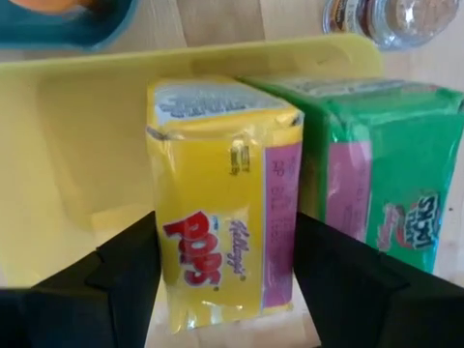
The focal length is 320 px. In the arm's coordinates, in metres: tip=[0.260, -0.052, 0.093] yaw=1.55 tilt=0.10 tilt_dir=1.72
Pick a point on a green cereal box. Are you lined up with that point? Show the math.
Green cereal box: at (385, 184)
Going straight down, the gripper lands at: (230, 226)
Error right in the image: about 0.042 m
Error up in the image: about 0.022 m
Image right, in the arm's axes = (cos(yaw), sin(yaw)) = (cos(1.55), sin(1.55)) = (0.021, 1.000)
Image up, in the arm's axes = (-sin(yaw), cos(yaw)) = (-1.000, 0.021)
Move = error right * image right + error up * image up = 0.042 * (0.021, 1.000) + 0.022 * (-1.000, 0.021) = (-0.021, 0.042) m
Goal = tip + move = (0.260, -0.052) + (-0.021, 0.042) = (0.239, -0.010) m
Length of the move = sqrt((-0.021)^2 + 0.042^2) = 0.047 m
Lined up (within 0.02 m)? 0.047 >= 0.02, so no
